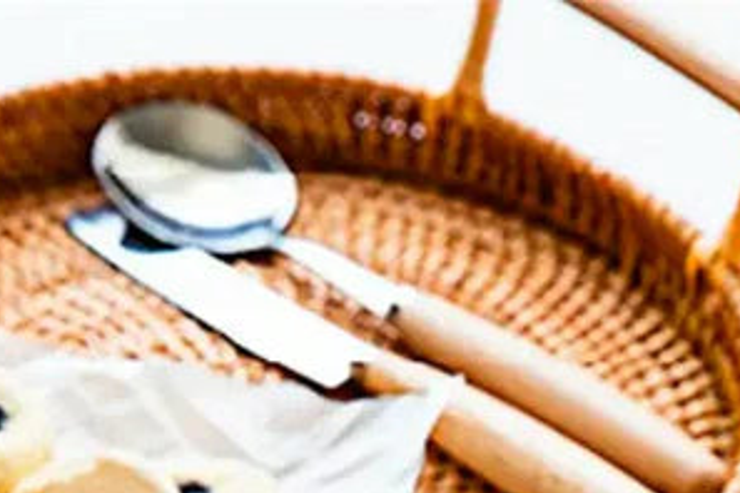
what is distance of the white parchment paper seen at (150,419) to the camera
Report lengths in centimetres. Answer: About 107.7 centimetres
What's the z-distance of the butter knife from the camera? Report lengths in centimetres. Answer: About 108.2 centimetres
What's the camera depth reading for the silver spoon? Report lengths in centimetres. Answer: About 113.9 centimetres
is the spot at (519,404) more distant from the lens than the spot at (61,13) Answer: No
what is distance of the spot at (158,3) to the camera
Report lengths in centimetres. Answer: About 126.6 centimetres
Please report the distance between the lens and the spot at (372,48). Report lengths in centimetres. Answer: About 124.1 centimetres
